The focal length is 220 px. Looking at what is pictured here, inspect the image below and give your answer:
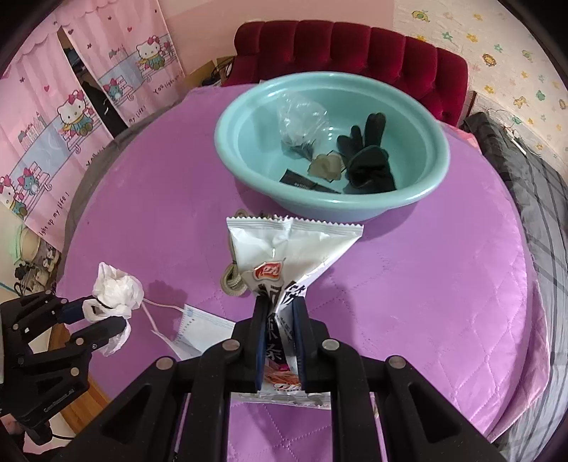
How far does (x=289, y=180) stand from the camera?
24.6cm

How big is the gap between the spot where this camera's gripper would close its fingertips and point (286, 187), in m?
0.09

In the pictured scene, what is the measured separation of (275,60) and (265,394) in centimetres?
125.3

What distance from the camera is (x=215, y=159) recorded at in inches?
12.33

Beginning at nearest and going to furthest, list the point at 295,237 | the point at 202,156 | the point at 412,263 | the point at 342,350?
the point at 342,350 < the point at 295,237 < the point at 412,263 < the point at 202,156

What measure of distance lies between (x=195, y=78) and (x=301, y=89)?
1159 mm

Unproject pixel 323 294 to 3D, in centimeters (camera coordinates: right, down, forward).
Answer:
(4.3, 4.6, 21.2)

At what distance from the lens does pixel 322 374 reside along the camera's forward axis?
0.218 ft

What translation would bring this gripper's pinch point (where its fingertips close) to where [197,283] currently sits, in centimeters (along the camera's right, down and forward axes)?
(-9.5, 0.3, 10.3)

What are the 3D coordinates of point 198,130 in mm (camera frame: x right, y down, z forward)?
(-157, -224, 356)

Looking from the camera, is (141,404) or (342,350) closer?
(141,404)

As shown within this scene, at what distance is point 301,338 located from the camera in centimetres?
8.2

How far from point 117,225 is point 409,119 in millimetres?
467

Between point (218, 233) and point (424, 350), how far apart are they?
266mm

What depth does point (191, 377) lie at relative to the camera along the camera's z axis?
64 mm

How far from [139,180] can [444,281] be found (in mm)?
483

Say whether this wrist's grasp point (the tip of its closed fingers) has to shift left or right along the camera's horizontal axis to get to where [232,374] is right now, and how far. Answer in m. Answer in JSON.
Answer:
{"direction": "left", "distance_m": 0.018}

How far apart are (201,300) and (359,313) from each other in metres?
0.17

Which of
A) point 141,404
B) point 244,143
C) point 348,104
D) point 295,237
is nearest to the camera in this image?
point 141,404

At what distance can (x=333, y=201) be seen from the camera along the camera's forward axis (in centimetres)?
14.9

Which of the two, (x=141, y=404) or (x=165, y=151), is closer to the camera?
(x=141, y=404)

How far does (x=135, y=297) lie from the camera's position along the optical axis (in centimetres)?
14.1

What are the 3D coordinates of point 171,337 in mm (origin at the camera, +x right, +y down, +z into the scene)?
(-122, 99, 208)

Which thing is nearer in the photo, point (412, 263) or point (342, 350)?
point (342, 350)

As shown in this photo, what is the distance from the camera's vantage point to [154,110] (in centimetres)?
102.3

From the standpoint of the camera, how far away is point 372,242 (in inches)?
8.95

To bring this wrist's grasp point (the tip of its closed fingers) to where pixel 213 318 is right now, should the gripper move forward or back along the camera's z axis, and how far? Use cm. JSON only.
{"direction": "forward", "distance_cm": 8.3}
